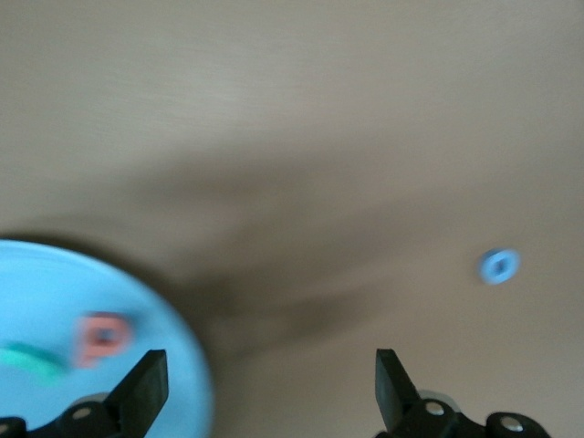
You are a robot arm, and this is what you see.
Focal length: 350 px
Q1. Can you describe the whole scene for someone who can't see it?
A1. A black two-fingered gripper reaches in from the bottom over a plain beige surface. At the lower left is a round blue plate-like object holding a pinkish-red P shape and a teal piece, while a small blue ring lies by itself on the right. The picture is blurry, and soft shadows fall across the middle.

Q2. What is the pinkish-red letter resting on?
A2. A round blue plate-like object

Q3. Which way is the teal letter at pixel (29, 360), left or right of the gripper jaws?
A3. Left

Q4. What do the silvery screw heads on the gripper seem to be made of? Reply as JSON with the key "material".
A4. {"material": "metal"}

